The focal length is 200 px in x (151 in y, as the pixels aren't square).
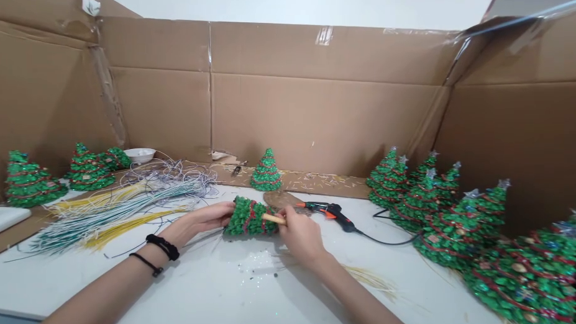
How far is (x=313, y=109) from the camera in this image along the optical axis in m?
0.665

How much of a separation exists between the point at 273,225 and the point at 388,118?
589mm

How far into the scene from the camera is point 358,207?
0.623 metres

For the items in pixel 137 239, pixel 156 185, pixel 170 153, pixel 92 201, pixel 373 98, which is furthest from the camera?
pixel 170 153

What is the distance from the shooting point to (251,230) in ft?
1.334

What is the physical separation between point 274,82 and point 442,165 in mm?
699

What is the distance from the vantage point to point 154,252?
299mm

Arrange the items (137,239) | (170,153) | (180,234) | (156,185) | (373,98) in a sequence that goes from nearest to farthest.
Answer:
1. (180,234)
2. (137,239)
3. (156,185)
4. (373,98)
5. (170,153)

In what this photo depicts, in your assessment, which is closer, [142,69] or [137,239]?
[137,239]

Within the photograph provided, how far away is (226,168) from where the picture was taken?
0.747m

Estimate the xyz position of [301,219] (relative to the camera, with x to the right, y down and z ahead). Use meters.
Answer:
(0.020, 0.135, 0.371)

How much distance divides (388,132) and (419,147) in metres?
0.141

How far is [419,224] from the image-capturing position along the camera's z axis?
0.534 metres

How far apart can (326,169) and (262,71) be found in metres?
0.525

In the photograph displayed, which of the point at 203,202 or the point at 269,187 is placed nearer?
the point at 203,202

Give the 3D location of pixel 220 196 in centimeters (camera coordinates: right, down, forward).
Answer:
(-19.9, 13.3, 56.9)

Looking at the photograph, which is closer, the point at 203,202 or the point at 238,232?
the point at 238,232

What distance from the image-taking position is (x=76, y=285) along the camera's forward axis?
290 mm

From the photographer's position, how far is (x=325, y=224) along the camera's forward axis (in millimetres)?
522

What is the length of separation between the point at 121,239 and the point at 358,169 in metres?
0.774

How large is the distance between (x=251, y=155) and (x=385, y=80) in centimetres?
55.1

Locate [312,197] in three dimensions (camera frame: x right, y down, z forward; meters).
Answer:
(0.070, 0.141, 0.631)

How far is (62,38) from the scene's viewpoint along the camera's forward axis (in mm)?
388
